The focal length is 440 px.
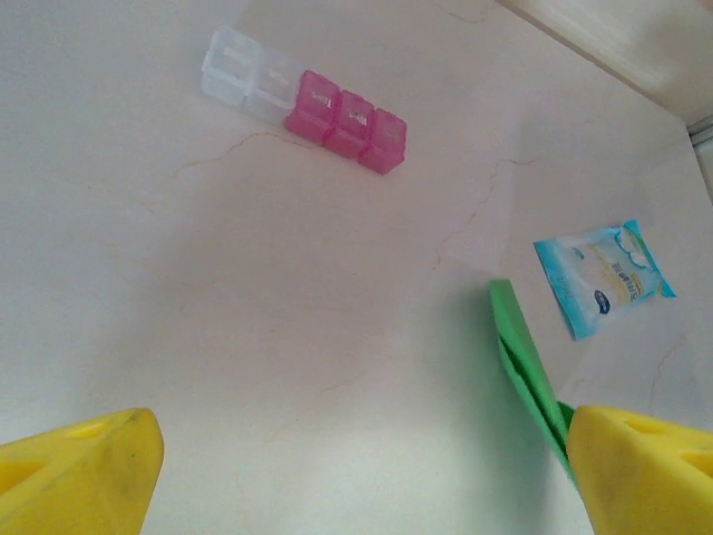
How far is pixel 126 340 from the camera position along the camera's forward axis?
0.21 metres

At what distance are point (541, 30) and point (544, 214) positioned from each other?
0.29 metres

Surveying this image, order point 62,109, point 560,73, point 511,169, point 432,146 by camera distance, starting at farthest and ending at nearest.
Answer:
point 560,73
point 511,169
point 432,146
point 62,109

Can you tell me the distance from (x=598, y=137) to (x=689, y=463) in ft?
1.84

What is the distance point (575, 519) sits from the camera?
1.038 feet

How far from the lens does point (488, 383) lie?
316 millimetres

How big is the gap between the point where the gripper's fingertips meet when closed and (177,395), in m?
0.15

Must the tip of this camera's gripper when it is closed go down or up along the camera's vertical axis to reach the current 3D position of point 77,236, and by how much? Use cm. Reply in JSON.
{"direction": "up", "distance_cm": 5.0}

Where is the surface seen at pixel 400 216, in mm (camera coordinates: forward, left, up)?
(324, -32, 37)

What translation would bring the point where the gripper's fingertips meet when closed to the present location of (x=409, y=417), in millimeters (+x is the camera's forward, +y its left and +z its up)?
(180, -31, -59)

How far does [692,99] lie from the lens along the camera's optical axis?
0.69 meters

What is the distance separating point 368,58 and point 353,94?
2.93 inches

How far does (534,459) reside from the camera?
12.40 inches

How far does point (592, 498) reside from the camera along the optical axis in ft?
0.28

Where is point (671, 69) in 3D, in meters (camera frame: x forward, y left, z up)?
(0.630, -0.456, 0.286)

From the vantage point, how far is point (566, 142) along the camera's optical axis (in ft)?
1.60

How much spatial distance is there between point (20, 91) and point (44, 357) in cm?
13.6

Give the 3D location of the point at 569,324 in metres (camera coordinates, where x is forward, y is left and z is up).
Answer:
(0.387, -0.189, -0.052)

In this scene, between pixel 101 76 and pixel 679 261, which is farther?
pixel 679 261

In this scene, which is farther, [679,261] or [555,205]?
[679,261]

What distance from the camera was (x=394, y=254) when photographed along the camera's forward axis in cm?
31.1

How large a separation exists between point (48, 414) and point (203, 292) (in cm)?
8.5

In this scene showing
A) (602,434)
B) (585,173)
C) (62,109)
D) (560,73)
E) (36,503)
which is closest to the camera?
(36,503)

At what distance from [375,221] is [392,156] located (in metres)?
0.05

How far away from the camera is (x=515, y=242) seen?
1.262 feet

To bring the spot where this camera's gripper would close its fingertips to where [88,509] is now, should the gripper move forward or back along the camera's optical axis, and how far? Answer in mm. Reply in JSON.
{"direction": "back", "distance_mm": 22}

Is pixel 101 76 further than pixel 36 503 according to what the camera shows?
Yes
